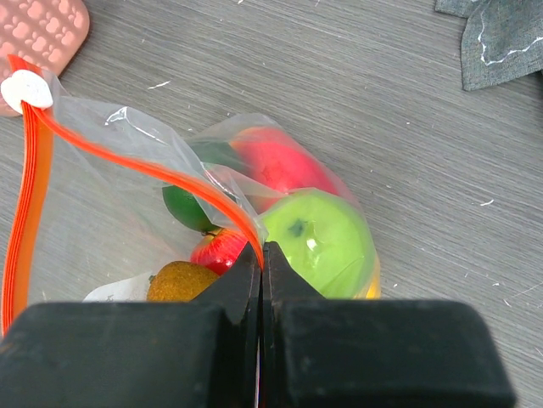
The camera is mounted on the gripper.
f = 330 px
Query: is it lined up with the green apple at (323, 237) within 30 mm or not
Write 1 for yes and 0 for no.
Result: 0
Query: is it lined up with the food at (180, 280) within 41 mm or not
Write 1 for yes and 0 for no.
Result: 0
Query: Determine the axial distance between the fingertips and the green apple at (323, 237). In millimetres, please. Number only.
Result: 40
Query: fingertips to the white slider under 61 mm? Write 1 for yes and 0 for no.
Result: 0
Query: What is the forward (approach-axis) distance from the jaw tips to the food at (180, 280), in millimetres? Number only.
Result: 11
